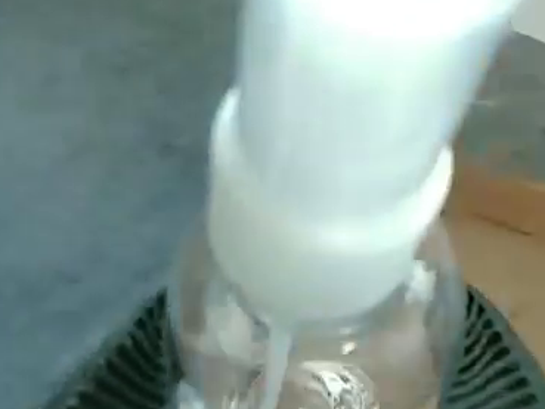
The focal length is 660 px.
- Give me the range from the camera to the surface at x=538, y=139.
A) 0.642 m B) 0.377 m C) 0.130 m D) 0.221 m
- B)
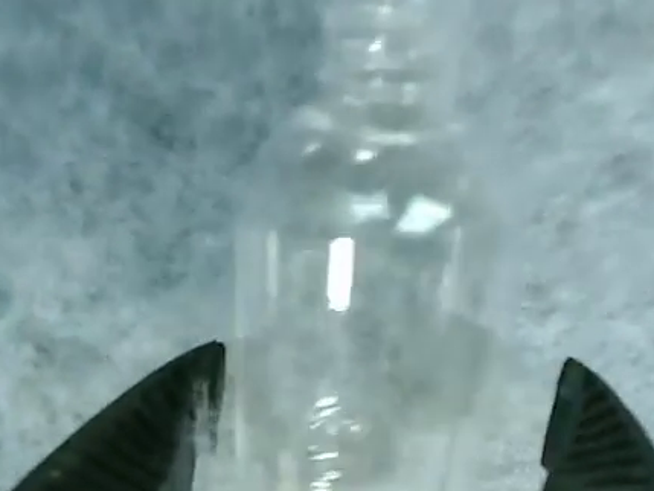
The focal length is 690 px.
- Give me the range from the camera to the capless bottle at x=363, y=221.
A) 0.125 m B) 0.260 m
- A)
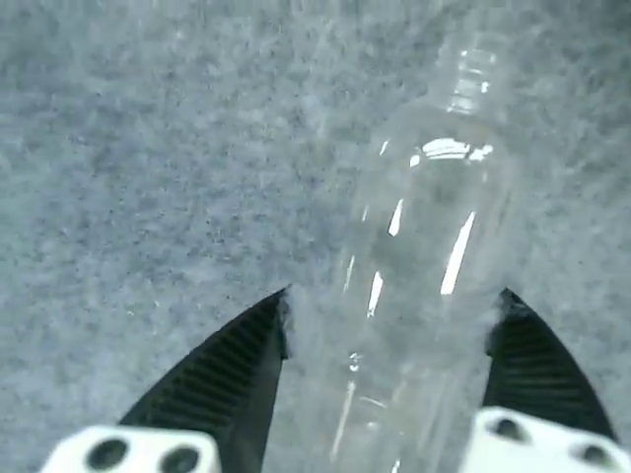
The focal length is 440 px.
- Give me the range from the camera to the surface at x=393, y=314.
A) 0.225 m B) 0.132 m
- B)
